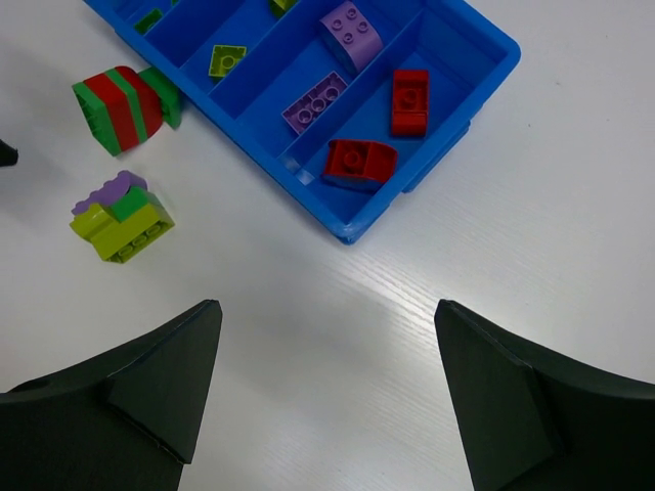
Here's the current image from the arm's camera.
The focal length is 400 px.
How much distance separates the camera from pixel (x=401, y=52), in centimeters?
about 36.2 cm
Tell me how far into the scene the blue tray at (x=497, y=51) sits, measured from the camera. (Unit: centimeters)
about 30.5 cm
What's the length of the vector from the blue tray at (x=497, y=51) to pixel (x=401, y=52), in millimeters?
about 90 mm
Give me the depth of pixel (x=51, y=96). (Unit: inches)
about 16.1 in
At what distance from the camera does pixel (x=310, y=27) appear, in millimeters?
about 374 mm
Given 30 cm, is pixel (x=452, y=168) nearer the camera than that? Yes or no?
no
